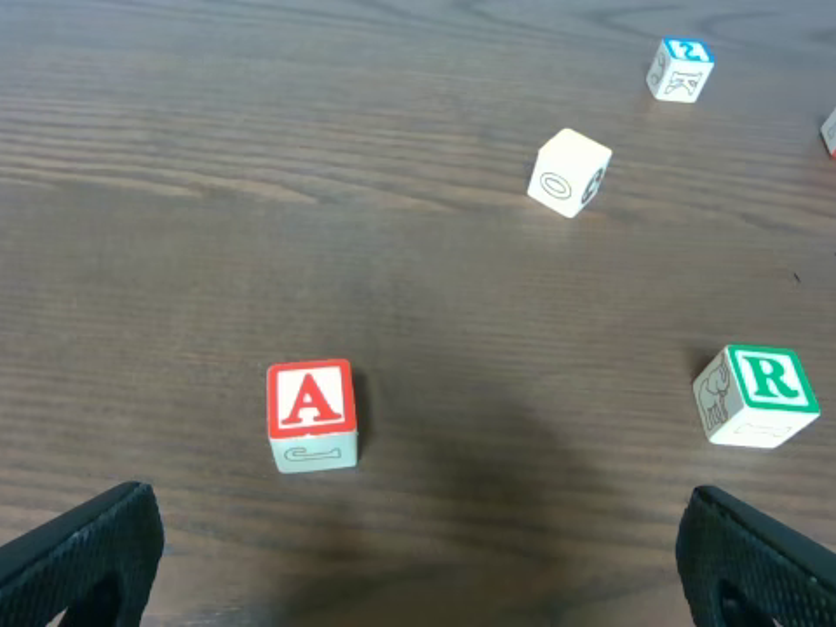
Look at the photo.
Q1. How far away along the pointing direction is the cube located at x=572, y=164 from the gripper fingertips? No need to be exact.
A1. Around 22 cm

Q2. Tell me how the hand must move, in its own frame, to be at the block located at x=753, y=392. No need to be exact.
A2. 13 cm right / 5 cm down / 11 cm forward

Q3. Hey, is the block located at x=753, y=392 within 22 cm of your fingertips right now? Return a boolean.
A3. True

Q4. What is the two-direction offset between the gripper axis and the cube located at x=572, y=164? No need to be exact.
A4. 8 cm right / 1 cm up

